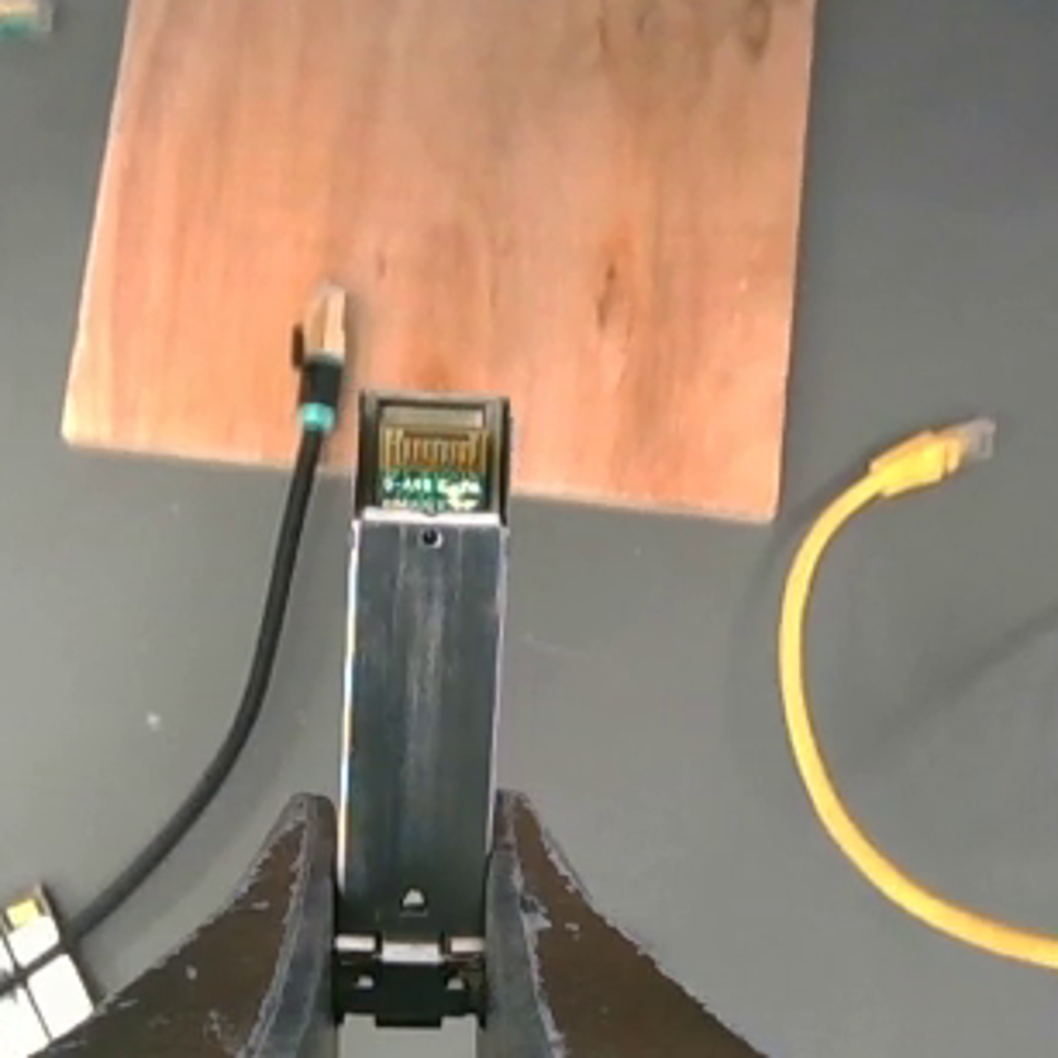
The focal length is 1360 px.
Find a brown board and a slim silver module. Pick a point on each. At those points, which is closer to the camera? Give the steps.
Brown board: pixel (525, 177), depth ≈ 42.8 cm
Slim silver module: pixel (422, 628), depth ≈ 12.2 cm
Comparison: 12.2 < 42.8
Closer: slim silver module
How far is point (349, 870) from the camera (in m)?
0.124
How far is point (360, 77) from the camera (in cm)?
43.1
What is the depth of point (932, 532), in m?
0.425
